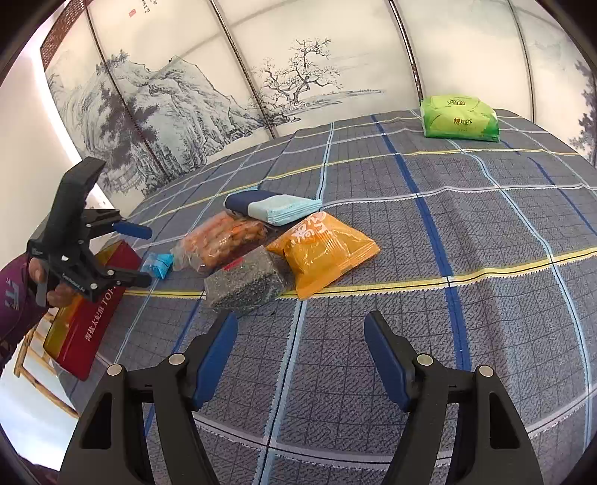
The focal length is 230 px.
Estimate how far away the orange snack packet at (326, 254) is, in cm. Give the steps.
Actual size ~ 4.9 cm
Edges: (304, 219), (340, 276)
Size in the image = sqrt((340 - 304)**2 + (276 - 219)**2) = 67 px
Depth = focal length * actual size / size in the image = 230 * 4.9 / 67 = 16.8 cm
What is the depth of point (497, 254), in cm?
12.6
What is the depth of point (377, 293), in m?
0.15
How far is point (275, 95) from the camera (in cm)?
60.2
